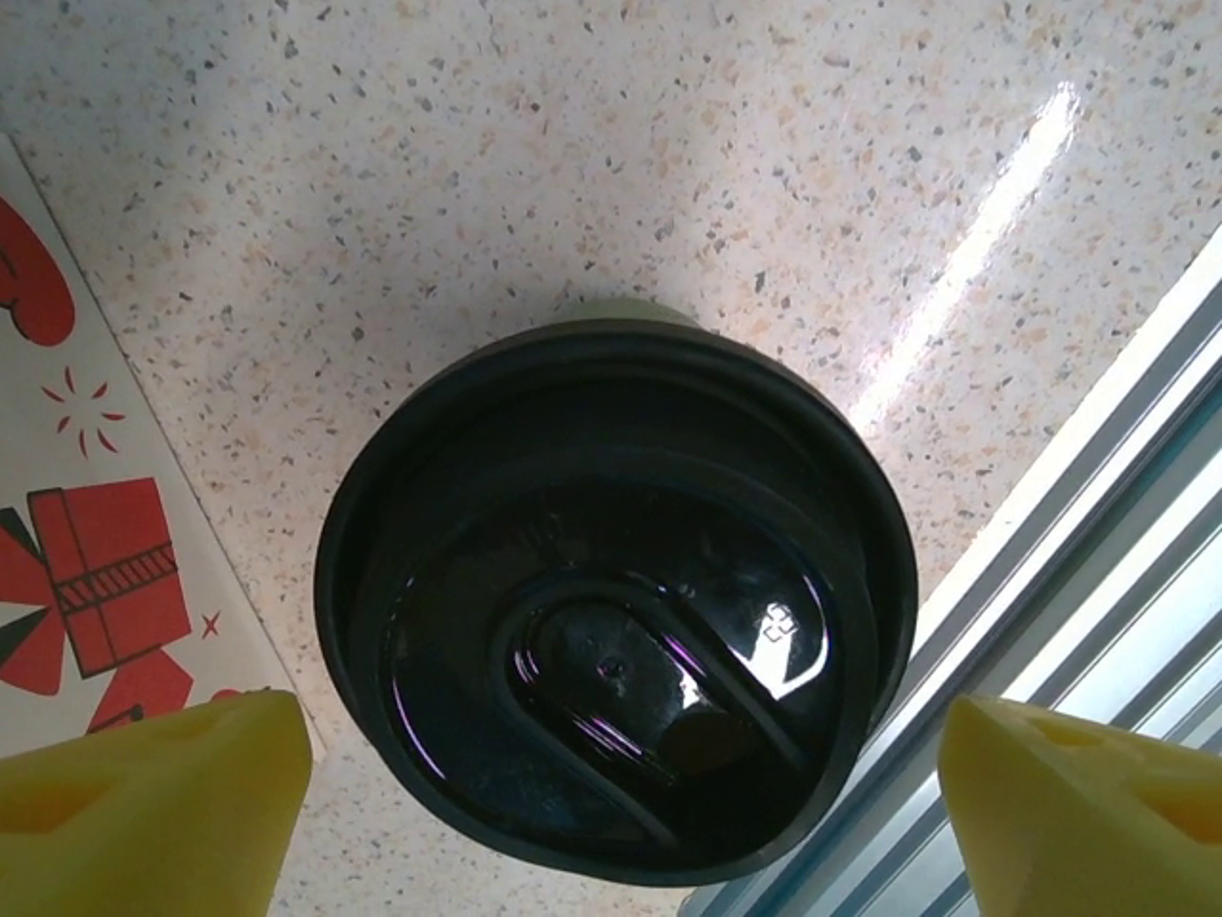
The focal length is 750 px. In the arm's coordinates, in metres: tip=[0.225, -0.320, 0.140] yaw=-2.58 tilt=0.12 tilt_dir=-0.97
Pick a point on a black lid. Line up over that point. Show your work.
Black lid: pixel (617, 581)
Where the gripper would land: (621, 680)
Gap right in the picture ≈ -0.001 m
Gap up in the picture ≈ 0.016 m
Picture right, in the arm's axes = (cos(yaw), sin(yaw)) = (cos(-2.58), sin(-2.58)) = (-0.846, -0.533)
Picture up, in the arm's axes = (-sin(yaw), cos(yaw)) = (0.533, -0.846)
Move = gap right · picture right + gap up · picture up = -0.001 · (-0.846, -0.533) + 0.016 · (0.533, -0.846) = (0.009, -0.013) m
New position = tip + move = (0.225, -0.320) + (0.009, -0.013) = (0.234, -0.333) m
Length of the move = √(0.009² + (-0.013)²) = 0.016 m
Lined up to begin with (within 0.02 m)? 0.016 < 0.02, so yes
